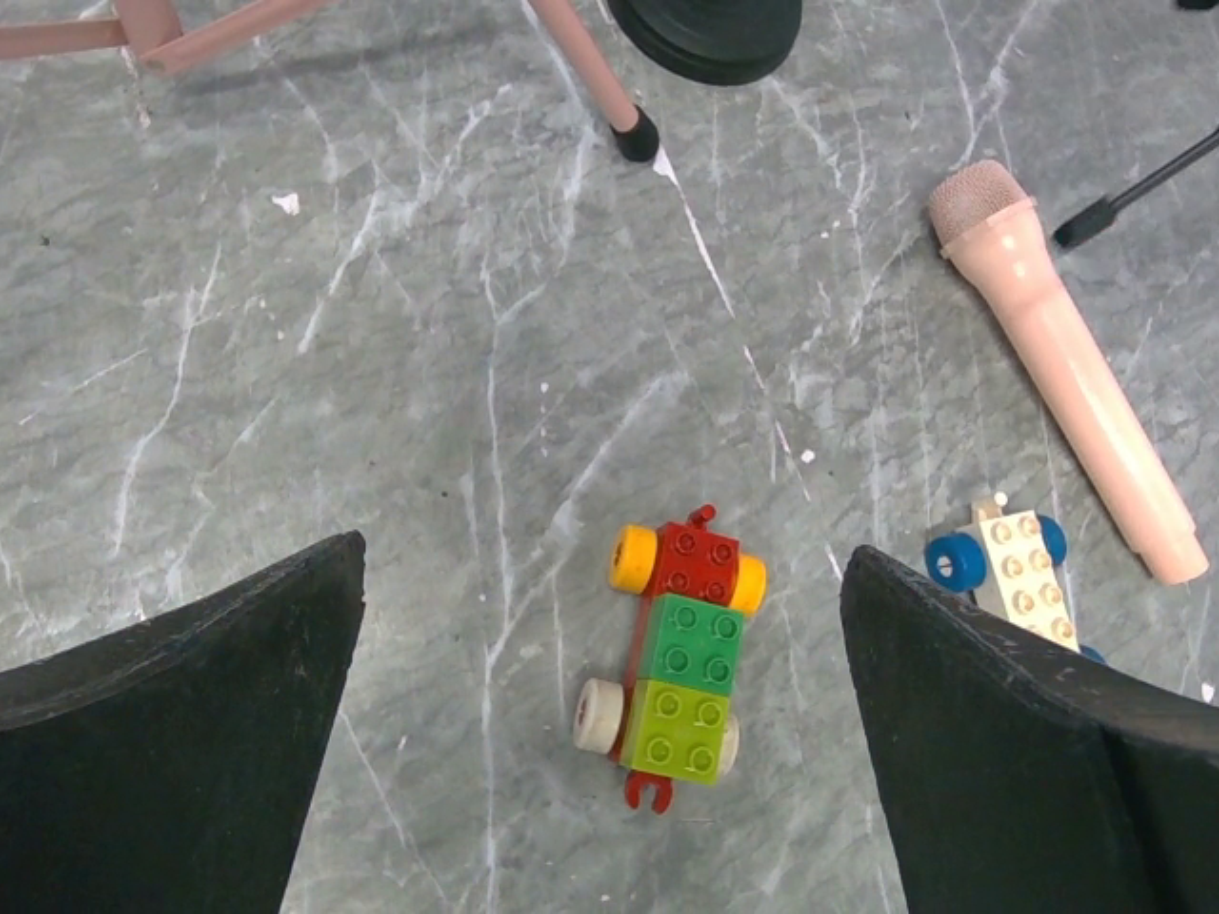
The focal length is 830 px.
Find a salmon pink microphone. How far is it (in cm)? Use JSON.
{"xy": [981, 208], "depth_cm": 40.6}
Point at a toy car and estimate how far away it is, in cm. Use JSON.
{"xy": [656, 718], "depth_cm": 29.4}
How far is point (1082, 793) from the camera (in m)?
0.071
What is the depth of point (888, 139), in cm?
45.5
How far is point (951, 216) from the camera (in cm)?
41.4
